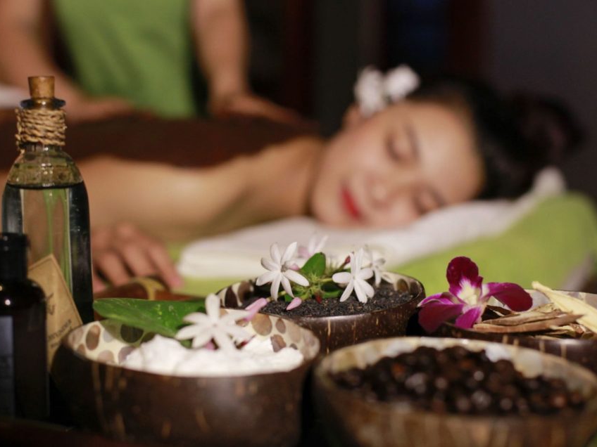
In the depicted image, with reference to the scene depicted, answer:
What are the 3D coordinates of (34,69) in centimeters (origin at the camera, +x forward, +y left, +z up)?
(220, 80, 47)

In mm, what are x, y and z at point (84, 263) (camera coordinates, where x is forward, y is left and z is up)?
(671, 199, -37)

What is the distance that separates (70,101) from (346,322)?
157cm

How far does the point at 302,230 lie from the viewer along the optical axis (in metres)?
1.75

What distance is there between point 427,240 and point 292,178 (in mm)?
487

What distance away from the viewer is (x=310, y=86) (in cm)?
377

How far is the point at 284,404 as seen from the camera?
1.72 feet

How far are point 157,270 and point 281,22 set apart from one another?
257 centimetres

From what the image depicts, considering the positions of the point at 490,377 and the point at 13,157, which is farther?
the point at 13,157

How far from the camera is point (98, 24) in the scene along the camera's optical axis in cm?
241

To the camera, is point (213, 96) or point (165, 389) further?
point (213, 96)

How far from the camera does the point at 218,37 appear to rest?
236cm

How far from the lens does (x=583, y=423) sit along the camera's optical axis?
457mm

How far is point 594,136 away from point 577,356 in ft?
10.1

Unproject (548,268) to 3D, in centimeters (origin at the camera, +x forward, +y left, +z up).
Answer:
(173, -59, -11)

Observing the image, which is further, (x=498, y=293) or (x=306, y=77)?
(x=306, y=77)

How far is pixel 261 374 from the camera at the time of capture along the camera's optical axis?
1.65 ft

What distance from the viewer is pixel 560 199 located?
8.11ft

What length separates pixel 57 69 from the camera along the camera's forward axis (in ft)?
7.58

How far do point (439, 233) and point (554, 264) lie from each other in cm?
33

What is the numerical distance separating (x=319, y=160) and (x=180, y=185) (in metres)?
0.53

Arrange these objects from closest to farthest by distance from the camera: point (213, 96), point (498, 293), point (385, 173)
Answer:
point (498, 293) → point (385, 173) → point (213, 96)

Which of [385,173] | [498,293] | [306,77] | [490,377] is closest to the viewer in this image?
[490,377]
